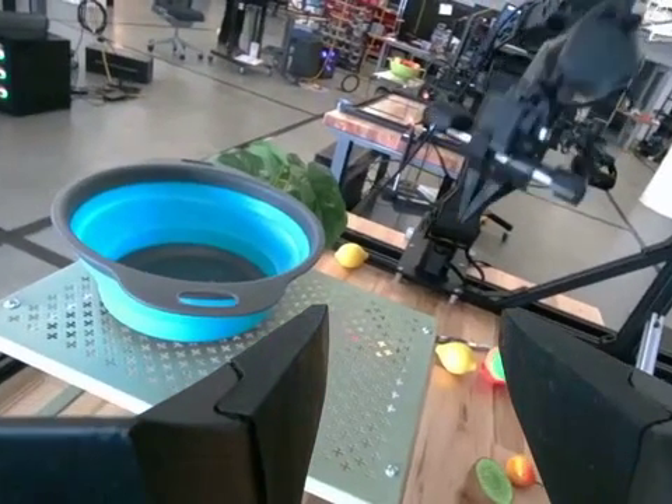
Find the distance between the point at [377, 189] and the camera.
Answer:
Roughly 279.0 cm
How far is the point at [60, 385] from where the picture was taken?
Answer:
Roughly 47.5 cm
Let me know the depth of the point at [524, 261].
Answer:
Roughly 284.1 cm
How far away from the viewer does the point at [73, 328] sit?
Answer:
Roughly 34.4 cm
